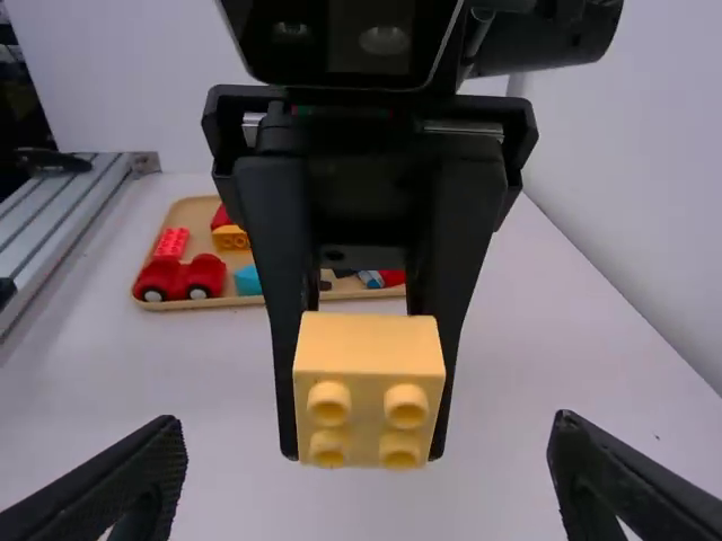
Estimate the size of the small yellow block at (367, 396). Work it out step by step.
True size ≈ 3.5 cm
Edges: (367, 466), (369, 314)
Apparent size = sqrt((369 - 367)^2 + (466 - 314)^2) = 152 px
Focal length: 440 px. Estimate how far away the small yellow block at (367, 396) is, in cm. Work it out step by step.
Distance = focal length * true size / apparent size = 440 * 3.5 / 152 = 10.1 cm
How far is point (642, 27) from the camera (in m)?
0.499
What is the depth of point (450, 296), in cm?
11.9
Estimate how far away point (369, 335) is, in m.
0.101
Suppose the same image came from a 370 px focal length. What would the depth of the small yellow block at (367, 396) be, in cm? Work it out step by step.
Distance = focal length * true size / apparent size = 370 * 3.5 / 152 = 8.5 cm
